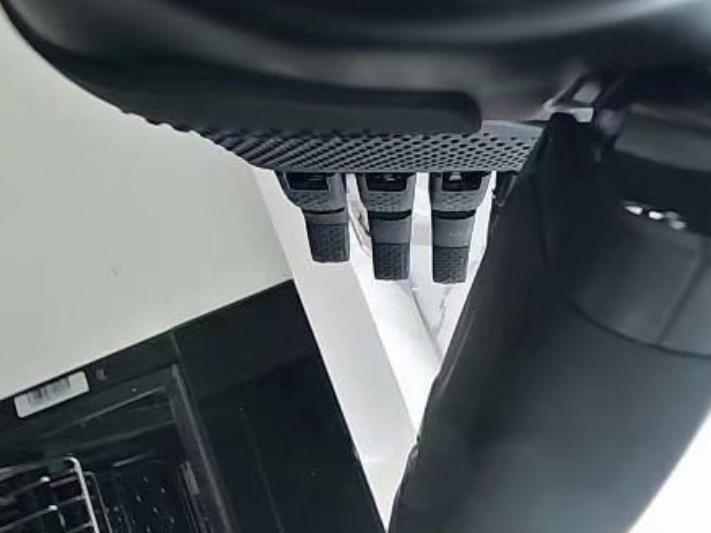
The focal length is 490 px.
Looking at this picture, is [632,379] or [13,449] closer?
[632,379]

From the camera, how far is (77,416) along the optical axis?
0.402 m

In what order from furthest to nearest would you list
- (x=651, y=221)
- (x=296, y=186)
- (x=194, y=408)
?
(x=194, y=408) → (x=296, y=186) → (x=651, y=221)

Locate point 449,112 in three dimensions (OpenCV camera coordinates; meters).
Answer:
(0.012, -0.020, 0.061)

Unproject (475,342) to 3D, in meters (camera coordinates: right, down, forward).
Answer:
(0.018, 0.011, 0.072)

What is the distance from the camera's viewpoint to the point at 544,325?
0.206 ft

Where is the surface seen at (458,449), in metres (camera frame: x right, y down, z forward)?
(0.017, 0.030, 0.079)

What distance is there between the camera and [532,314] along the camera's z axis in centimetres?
6.4

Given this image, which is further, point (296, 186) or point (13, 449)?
point (13, 449)

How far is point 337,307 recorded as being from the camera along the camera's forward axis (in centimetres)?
33.8

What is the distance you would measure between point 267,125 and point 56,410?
0.415 m

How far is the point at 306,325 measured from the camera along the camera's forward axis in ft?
1.165

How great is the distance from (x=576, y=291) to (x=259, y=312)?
323mm

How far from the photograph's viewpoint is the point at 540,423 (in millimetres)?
68

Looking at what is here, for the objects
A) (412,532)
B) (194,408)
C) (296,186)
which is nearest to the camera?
(412,532)

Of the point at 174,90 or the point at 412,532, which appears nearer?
the point at 174,90

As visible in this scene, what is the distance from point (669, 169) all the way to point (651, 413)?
33 millimetres

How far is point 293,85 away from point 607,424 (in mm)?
61

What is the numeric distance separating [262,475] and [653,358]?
1.118 feet

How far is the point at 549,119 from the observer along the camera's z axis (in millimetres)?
60

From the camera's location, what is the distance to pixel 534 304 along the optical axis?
2.48 inches

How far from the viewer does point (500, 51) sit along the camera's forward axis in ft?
0.174
